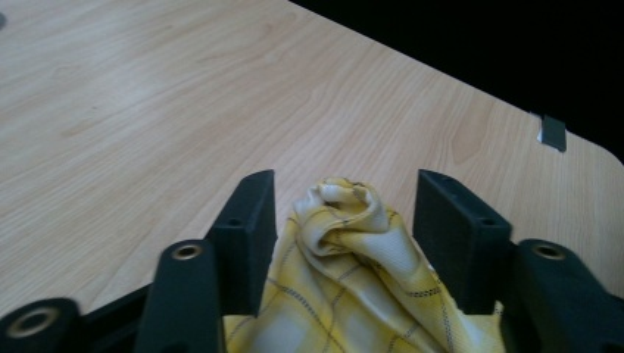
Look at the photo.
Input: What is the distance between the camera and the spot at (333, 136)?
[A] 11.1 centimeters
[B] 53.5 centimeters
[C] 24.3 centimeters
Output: [C]
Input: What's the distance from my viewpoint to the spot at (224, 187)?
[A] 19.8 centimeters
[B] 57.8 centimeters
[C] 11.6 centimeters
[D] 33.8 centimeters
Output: [A]
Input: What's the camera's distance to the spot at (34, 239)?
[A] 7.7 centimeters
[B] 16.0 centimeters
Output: [B]
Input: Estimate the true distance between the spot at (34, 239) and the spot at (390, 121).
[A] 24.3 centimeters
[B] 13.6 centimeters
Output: [A]
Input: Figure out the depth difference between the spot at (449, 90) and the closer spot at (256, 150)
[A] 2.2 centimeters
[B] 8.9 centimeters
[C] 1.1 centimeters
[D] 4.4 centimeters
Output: [B]
